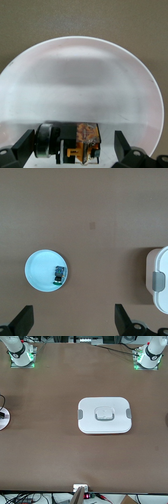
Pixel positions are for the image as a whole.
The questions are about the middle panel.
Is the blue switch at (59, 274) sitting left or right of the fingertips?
left
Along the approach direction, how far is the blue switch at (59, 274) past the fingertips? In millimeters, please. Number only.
408
